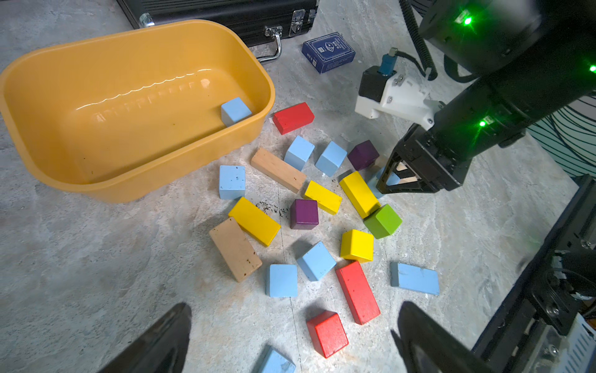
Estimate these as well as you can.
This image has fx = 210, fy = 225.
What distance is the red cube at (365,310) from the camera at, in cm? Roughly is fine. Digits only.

24

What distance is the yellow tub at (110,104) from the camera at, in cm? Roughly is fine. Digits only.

27

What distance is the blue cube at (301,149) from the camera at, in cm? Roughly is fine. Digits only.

28

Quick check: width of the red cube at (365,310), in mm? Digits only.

32

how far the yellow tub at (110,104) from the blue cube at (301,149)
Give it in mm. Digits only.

251

